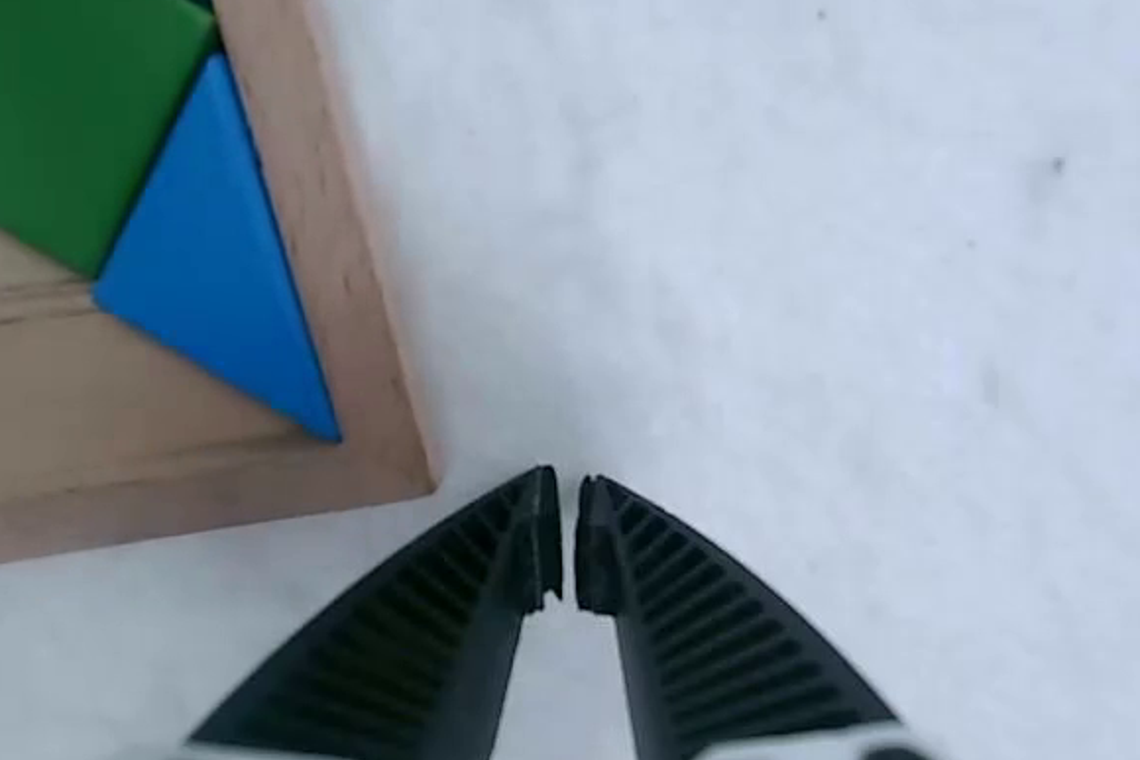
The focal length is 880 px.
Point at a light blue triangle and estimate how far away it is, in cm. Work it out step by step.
Position in the image: (211, 262)
Opposite edges: (97, 299), (280, 244)
Span in the image = √((280 - 97)² + (299 - 244)²) = 191 px
Real span ≈ 2.5 cm
Depth = focal length · real span / span in the image = 880 · 2.5 / 191 = 11.5 cm
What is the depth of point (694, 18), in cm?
10.5
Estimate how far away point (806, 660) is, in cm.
9.2
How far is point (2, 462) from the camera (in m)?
0.126
